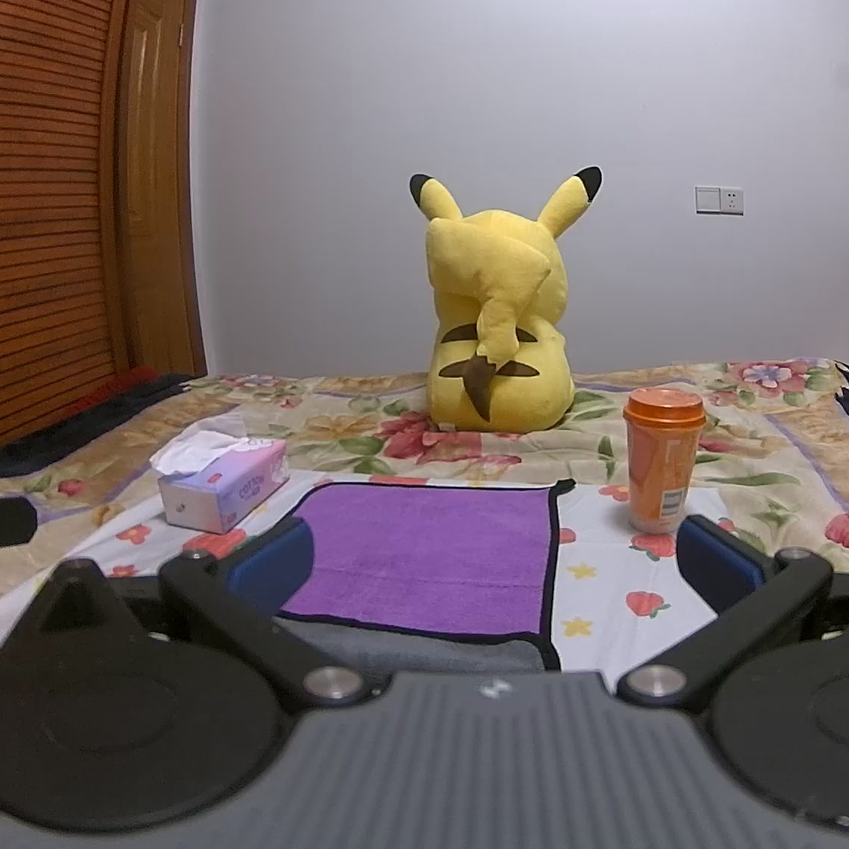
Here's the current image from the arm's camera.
Would the orange cup take up more of the picture if it were relocated to the yellow plush toy's position?
no

A caption banner slides in from one edge of the photo. From which edge, bottom or top, must it come to cover the yellow plush toy before the orange cup?
top

Suppose a depth sensor's output is colored so far things are bright and near things are dark. Which of the yellow plush toy or the orange cup shows up darker?
the orange cup

If the gripper is at the image centre, which way, right or left, must it move in the image to get away from the orange cup?
left

Pulling the orange cup to centre it in the picture: is the leading edge its right or left side?
left

